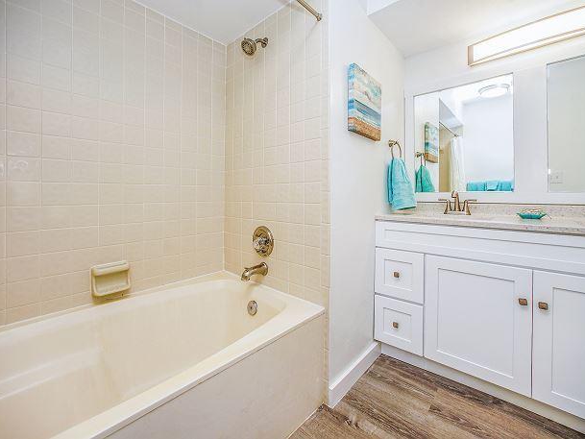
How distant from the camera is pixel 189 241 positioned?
5.67 feet

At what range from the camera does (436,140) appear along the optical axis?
6.30ft

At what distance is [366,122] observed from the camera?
1.45 m

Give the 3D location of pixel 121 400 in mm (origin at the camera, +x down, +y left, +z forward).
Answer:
(829, 785, 1183)

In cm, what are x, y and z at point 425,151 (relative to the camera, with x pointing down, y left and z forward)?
(-51, -100, 197)

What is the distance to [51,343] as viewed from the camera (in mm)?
1140

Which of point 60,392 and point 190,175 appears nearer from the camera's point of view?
point 60,392

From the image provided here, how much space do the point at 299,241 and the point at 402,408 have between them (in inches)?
38.0

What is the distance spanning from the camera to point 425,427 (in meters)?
1.18

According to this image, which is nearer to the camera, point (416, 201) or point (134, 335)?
point (134, 335)

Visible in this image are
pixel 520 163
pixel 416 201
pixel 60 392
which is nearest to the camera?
pixel 60 392

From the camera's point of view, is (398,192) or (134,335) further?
(398,192)

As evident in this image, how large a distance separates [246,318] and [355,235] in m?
0.80

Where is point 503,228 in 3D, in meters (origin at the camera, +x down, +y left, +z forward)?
(0.04, -1.00, 1.25)

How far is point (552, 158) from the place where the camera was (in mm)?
1507

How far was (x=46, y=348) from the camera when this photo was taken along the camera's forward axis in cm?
113

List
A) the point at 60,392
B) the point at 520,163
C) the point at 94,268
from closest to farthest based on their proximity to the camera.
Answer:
the point at 60,392 → the point at 94,268 → the point at 520,163

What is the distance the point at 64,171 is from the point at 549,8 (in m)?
2.68

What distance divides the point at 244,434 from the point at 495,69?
2.35 m

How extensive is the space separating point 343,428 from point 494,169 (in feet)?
5.65

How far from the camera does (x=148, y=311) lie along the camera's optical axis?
1.41m

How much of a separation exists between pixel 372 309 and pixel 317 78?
139cm

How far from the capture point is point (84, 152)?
1274mm
